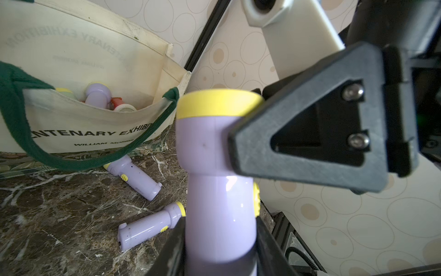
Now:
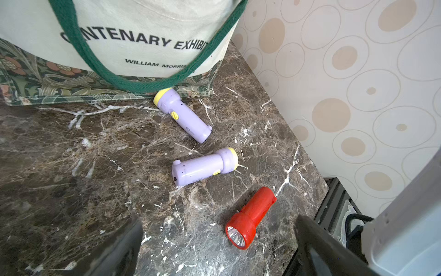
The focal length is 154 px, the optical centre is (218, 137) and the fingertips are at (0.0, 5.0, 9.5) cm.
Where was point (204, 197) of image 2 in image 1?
[151, 256]
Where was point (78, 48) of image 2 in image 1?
[24, 147]
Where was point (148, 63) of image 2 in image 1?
[96, 143]
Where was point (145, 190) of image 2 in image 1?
[85, 262]
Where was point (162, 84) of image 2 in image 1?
[109, 158]
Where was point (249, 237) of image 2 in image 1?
out of view
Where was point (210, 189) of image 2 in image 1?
[158, 247]
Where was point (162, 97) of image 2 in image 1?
[111, 163]
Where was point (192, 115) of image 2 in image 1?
[142, 175]
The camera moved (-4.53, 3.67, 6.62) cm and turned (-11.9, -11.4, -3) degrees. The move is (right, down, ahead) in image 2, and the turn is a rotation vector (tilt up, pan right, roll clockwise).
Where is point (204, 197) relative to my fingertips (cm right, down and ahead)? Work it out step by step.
Match in image 1: (151, 256)
Lens distortion: small
Without the rotation = (151, 256) rotated by (11.9, 11.4, 3) degrees = (186, 204)
Shift in x = 186 - 204 = -18 px
Pixels from centre = 186 - 218 = -32 px
Depth = (focal length * move right - pixels from centre * move ahead) / shift = (154 * (-4.53) - (-32) * 6.62) / (-18) = (-697.62 - (-211.84)) / (-18) = -485.78 / (-18) = 27.0 cm
Right of the camera: about -2.5 cm
Down from the camera: about 9.7 cm
From the fingertips = (right, down, depth) - fingertips = (-2.5, 9.7, 27.0) - (0.0, 5.0, 9.5) = (-2.5, 4.7, 17.5) cm
If I closed now, would that point be between the fingertips? no
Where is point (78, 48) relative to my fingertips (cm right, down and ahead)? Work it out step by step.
Match in image 1: (24, 147)
Lens distortion: small, but non-square pixels can throw off triangulation
Depth by eye: about 13.0 cm
Right of the camera: about -11.8 cm
Down from the camera: about -7.1 cm
From the fingertips = (right, down, depth) - fingertips = (-11.8, -7.1, 13.0) - (0.0, 5.0, 9.5) = (-11.8, -12.1, 3.5) cm
If I closed now, would that point be between the fingertips? no
